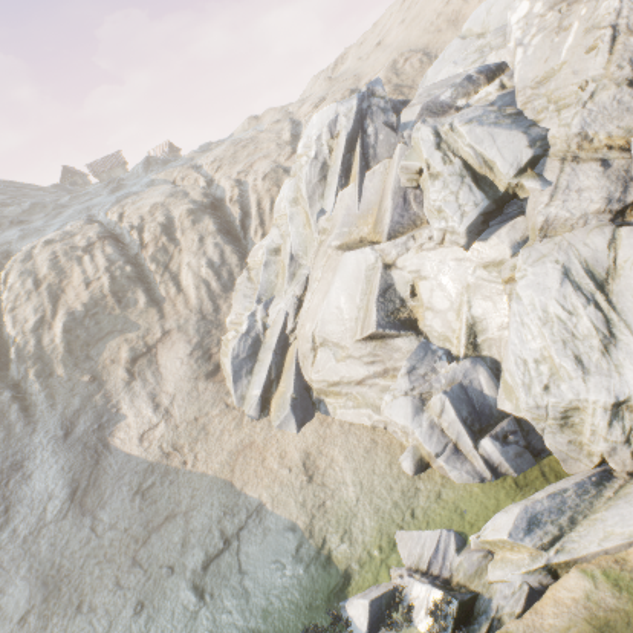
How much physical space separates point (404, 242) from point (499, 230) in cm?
390

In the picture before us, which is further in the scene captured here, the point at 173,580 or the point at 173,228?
the point at 173,228

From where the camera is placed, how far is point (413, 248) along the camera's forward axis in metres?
19.2

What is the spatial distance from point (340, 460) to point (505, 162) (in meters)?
12.1

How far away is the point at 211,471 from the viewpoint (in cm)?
2027

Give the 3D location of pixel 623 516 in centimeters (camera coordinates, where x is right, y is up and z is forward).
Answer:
(695, -447, 1115)

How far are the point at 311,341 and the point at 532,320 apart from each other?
390 inches

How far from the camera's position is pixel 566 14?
17317mm

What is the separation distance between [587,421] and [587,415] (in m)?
0.18

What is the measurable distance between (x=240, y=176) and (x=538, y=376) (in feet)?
104

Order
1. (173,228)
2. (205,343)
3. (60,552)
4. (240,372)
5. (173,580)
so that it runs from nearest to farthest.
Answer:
(173,580) → (60,552) → (240,372) → (205,343) → (173,228)

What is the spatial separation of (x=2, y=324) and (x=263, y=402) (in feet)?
72.9

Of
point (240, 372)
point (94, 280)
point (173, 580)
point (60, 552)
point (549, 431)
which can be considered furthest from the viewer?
point (94, 280)

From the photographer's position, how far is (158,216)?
125 ft

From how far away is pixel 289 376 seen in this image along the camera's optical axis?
2190cm

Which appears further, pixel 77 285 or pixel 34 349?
pixel 77 285

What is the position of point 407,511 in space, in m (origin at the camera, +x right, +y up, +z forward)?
(2.77, -5.79, 15.06)

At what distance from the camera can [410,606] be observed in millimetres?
12486

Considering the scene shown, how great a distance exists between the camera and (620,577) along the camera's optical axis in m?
10.2

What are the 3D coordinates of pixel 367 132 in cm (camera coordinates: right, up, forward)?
(252, 900, 2305)

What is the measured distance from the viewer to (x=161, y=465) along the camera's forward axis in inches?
851

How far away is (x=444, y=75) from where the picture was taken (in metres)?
26.7
